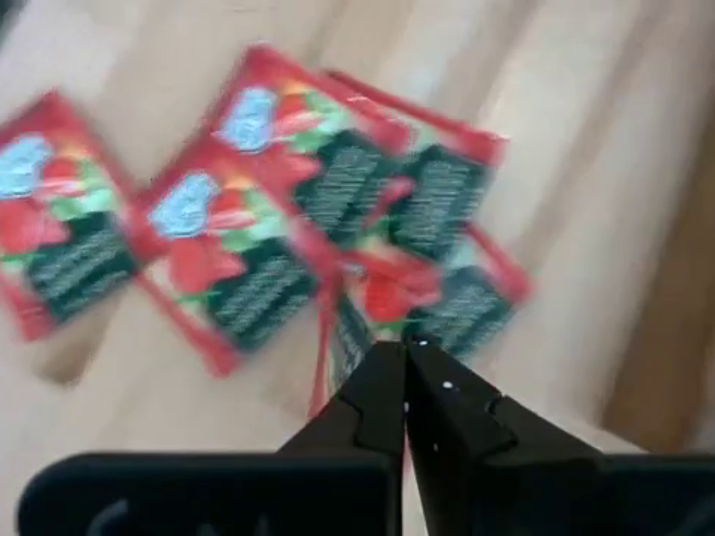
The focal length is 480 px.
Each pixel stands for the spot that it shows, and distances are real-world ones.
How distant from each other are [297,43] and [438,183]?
82 mm

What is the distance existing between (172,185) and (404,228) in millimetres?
89

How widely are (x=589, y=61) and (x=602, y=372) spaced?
12.9 cm

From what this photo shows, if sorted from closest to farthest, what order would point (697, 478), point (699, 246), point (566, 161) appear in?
1. point (697, 478)
2. point (699, 246)
3. point (566, 161)

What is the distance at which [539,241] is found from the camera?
198 mm

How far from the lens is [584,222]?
199 mm

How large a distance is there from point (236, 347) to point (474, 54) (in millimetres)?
153

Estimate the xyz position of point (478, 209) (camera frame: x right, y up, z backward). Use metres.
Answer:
(0.049, 0.024, -0.197)

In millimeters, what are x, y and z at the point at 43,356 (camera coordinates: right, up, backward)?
(-121, -34, -186)

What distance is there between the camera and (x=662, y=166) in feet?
0.662

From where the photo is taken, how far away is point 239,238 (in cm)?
18.0

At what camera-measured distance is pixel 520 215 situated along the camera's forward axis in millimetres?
198

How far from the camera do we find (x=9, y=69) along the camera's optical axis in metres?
0.190

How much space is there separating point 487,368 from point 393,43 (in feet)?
0.451

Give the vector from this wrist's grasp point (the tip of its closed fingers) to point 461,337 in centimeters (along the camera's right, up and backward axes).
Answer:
(3.0, -0.7, -7.9)

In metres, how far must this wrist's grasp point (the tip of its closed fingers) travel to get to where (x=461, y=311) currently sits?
0.083

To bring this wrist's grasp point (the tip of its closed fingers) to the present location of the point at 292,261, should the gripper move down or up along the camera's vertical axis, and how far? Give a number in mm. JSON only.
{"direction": "up", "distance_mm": 22}

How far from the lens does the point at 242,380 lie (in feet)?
0.620

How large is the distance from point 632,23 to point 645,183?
6.9cm

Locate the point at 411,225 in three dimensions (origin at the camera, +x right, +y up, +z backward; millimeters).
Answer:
(20, 16, -181)

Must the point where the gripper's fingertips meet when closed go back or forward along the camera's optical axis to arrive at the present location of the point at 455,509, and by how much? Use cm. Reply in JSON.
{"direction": "back", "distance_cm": 4.0}

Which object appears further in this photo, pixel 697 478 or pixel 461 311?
pixel 461 311

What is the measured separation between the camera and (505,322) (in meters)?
0.195

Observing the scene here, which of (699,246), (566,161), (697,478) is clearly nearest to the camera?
(697,478)

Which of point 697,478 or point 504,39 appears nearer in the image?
point 697,478

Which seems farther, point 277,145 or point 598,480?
point 277,145

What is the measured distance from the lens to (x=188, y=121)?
19.3cm
